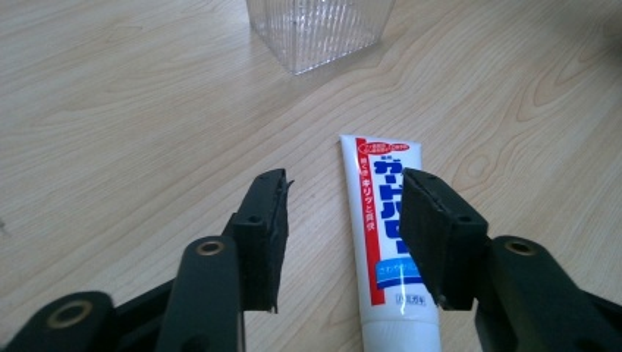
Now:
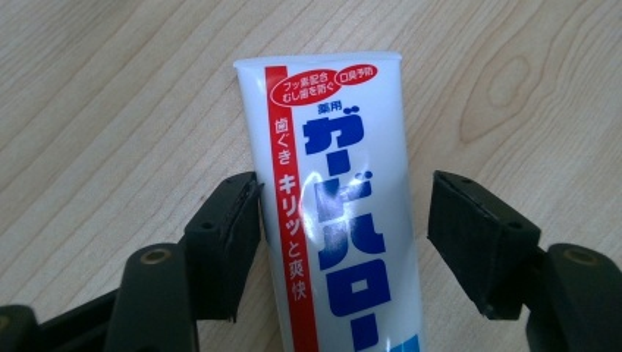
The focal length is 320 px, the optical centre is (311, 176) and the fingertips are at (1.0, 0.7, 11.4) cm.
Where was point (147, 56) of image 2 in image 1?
[294, 127]
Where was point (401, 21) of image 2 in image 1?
[421, 130]
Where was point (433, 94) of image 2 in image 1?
[437, 166]
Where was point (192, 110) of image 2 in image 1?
[313, 154]
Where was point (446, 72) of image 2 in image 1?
[444, 157]
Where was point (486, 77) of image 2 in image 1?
[465, 162]
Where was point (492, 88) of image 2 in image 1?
[469, 168]
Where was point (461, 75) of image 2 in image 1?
[452, 159]
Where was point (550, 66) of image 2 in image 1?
[501, 162]
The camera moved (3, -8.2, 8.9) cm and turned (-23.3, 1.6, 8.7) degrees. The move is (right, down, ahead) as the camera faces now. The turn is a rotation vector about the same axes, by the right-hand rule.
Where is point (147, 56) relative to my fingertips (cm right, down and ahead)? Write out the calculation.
Same point in image 1: (294, 127)
Lens distortion: small
With the camera's turn undone = (294, 127) rotated by (23.3, -1.6, -8.7) degrees = (262, -19)
Disparity in x = 262 − 147 = 115 px
Pixels from centre = 262 − 311 = -49 px
Depth = (focal length × move right − pixels from centre × move ahead) ÷ disparity = (320 × 3 − (-49) × 8.9) ÷ 115 = (960 − (-436.1)) ÷ 115 = 1396.1 ÷ 115 = 12.1 cm
Right of the camera = (x − centre x) × depth ÷ focal length = (147 − 311) × 12.1 ÷ 320 = -6.2 cm
Down from the camera = (y − centre y) × depth ÷ focal length = (56 − 176) × 12.1 ÷ 320 = -4.5 cm
Offset = (right, down, depth) − fingertips = (-6.2, -4.5, 12.1) − (1.0, 0.7, 11.4) = (-7.2, -5.2, 0.7) cm
Is that point where the fingertips would close? no
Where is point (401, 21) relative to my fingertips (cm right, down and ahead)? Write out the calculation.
Same point in image 1: (421, 130)
Lens distortion: small
With the camera's turn undone = (421, 130) rotated by (23.3, -1.6, -8.7) degrees = (408, -38)
Disparity in y = -38 − 21 = -59 px
Pixels from centre = -38 − 176 = -214 px
Depth = (focal length × move down − pixels from centre × move ahead) ÷ disparity = (320 × (-8.2) − (-214) × 8.9) ÷ (-59) = (-2624 − (-1904.6)) ÷ (-59) = -719.4 ÷ (-59) = 12.2 cm
Right of the camera = (x − centre x) × depth ÷ focal length = (401 − 311) × 12.2 ÷ 320 = 3.4 cm
Down from the camera = (y − centre y) × depth ÷ focal length = (21 − 176) × 12.2 ÷ 320 = -5.9 cm
Offset = (right, down, depth) − fingertips = (3.4, -5.9, 12.2) − (1.0, 0.7, 11.4) = (2.4, -6.6, 0.8) cm
Is that point where the fingertips would close? no
